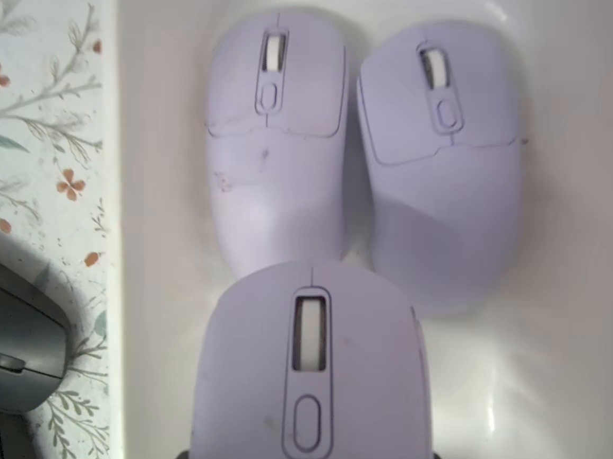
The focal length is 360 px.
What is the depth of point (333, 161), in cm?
13.4
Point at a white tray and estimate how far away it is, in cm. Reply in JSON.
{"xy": [542, 369], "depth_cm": 16.8}
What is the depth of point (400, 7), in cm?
16.0
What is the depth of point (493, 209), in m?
0.136
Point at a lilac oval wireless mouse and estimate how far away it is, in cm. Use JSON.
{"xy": [435, 84], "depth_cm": 13.7}
